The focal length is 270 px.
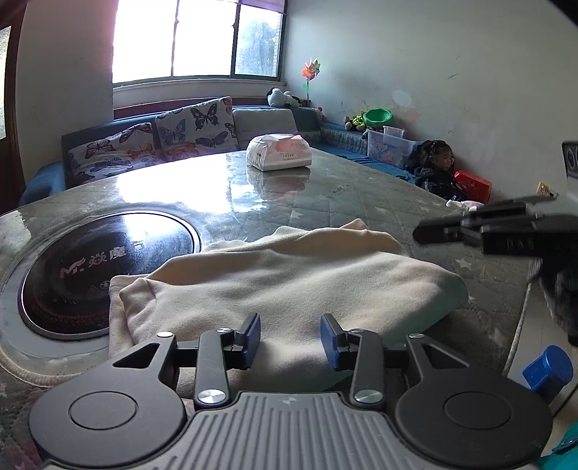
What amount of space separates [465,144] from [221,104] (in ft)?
6.268

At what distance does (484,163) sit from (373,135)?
0.950 meters

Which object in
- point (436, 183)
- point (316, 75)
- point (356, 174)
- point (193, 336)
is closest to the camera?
point (193, 336)

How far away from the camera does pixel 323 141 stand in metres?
2.463

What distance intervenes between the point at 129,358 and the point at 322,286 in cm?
14.2

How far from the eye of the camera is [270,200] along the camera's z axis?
0.397m

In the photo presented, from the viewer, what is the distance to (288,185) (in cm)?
45.6

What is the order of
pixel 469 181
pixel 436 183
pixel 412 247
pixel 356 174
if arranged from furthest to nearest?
pixel 469 181, pixel 436 183, pixel 356 174, pixel 412 247

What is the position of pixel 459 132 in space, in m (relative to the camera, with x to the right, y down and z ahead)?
(1.335, -0.966, 1.655)

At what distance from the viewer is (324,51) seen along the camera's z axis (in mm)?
2250

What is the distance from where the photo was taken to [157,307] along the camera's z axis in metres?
0.160

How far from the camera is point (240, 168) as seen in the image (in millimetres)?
526

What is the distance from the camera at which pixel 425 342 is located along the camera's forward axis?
0.085 meters

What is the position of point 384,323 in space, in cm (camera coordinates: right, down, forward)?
(5.7, 4.2, 15.4)

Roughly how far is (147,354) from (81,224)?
1.159ft

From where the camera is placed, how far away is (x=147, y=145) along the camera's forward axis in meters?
1.491

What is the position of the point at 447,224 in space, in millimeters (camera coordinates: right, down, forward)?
(117, -23, 177)

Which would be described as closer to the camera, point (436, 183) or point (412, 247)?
point (412, 247)

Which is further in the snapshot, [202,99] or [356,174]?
[202,99]

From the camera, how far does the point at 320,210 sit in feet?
1.234

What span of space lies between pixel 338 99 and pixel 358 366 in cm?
287.9

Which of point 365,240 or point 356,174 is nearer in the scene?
point 365,240

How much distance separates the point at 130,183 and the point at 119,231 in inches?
7.84
